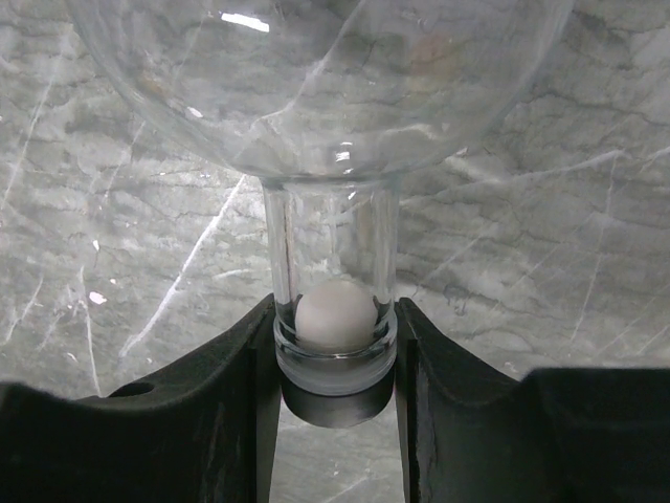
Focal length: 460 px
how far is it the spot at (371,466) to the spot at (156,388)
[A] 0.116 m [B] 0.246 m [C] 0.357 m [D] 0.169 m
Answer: D
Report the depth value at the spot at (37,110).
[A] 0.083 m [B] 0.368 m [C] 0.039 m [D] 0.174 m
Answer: D
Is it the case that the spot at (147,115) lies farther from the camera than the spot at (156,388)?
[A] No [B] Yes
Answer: B
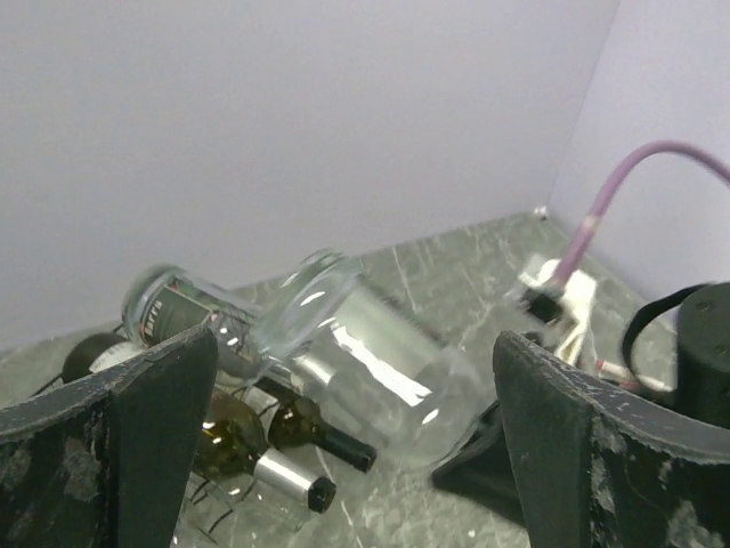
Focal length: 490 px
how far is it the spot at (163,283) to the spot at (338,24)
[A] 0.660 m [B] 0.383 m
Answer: B
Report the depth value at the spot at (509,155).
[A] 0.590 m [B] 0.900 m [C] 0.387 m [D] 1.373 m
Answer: B
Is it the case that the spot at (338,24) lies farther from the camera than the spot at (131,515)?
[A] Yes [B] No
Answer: A
